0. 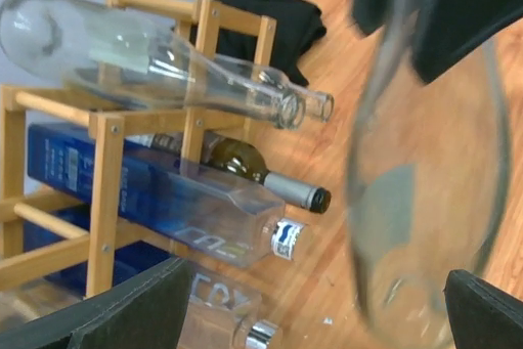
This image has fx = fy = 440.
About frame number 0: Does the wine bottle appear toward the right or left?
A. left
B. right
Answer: A
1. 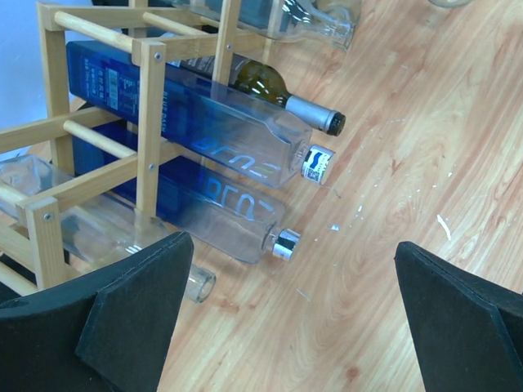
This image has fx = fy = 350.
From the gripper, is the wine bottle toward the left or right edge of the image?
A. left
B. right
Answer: A
